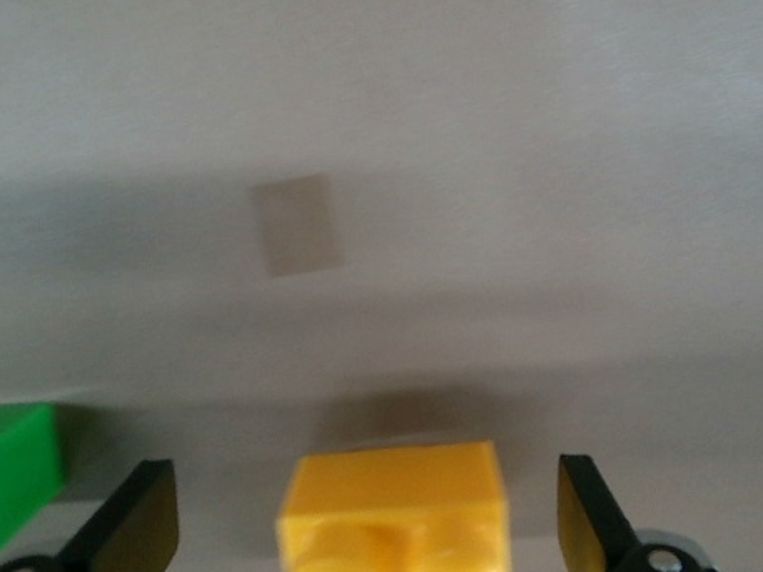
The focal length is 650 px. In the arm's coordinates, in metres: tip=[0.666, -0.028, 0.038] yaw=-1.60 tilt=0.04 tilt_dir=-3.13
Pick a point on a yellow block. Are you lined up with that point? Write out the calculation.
Yellow block: at (381, 527)
Spot straight below the gripper: (379, 398)
Offset right in the picture: about 0.002 m
Offset up in the picture: about -0.023 m
Picture right, in the arm's axes = (cos(yaw), sin(yaw)) = (cos(-1.60), sin(-1.60)) = (-0.029, -1.000)
Picture up, in the arm's axes = (-sin(yaw), cos(yaw)) = (1.000, -0.029)
Move = offset right * picture right + offset up * picture up = 0.002 * (-0.029, -1.000) + (-0.023) * (1.000, -0.029) = (-0.023, -0.001) m
Target = tip + move = (0.666, -0.028) + (-0.023, -0.001) = (0.643, -0.029) m
Length of the move = sqrt((-0.023)^2 + (-0.001)^2) = 0.023 m
Lined up (within 0.02 m)? 0.023 >= 0.02, so no
